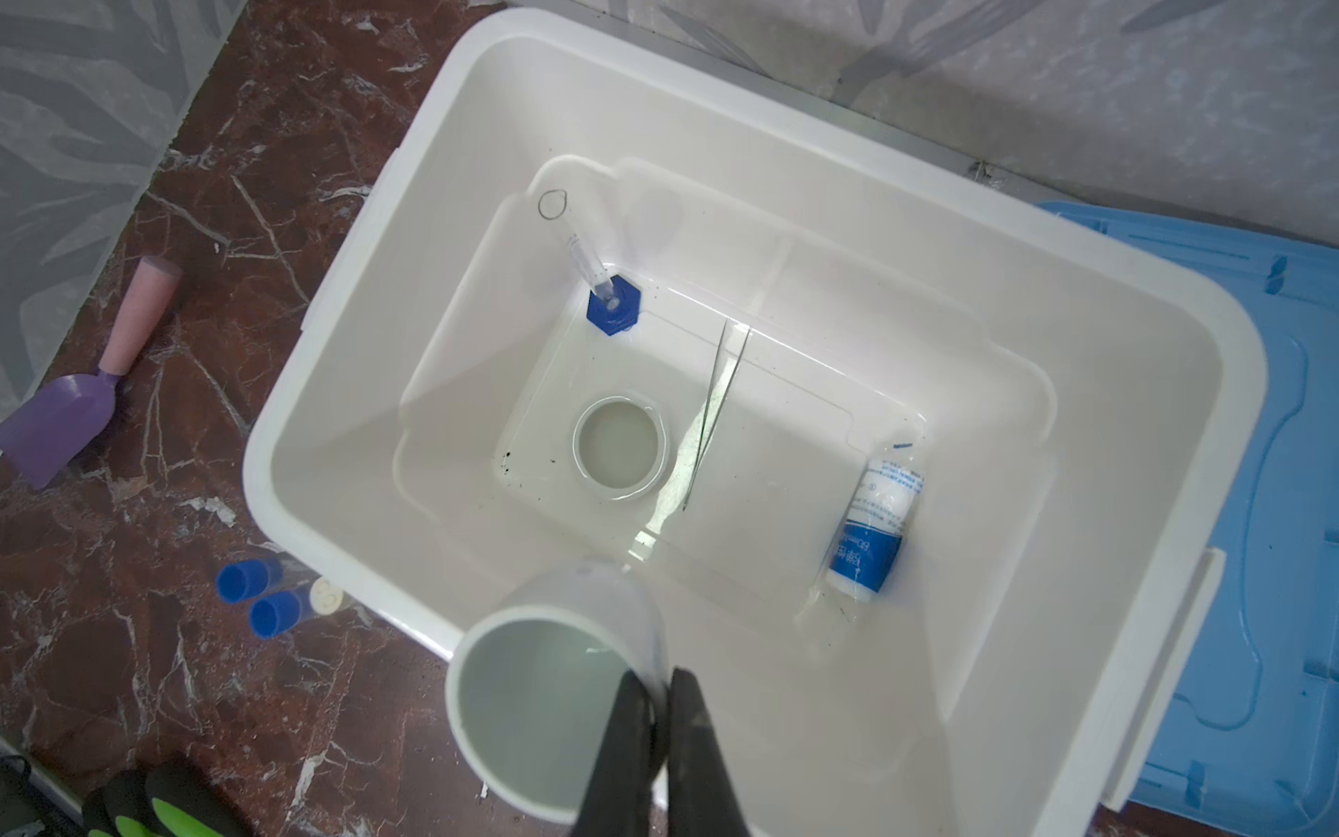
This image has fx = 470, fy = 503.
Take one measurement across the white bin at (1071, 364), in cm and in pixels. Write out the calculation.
Actual size: about 35.4 cm
Edge pixels: (323, 283), (1190, 639)
Size in the image = sqrt((1190 - 323)^2 + (639 - 283)^2) = 937 px
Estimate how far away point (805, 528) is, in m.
0.33
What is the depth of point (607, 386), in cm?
35.6
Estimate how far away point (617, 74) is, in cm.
19.6
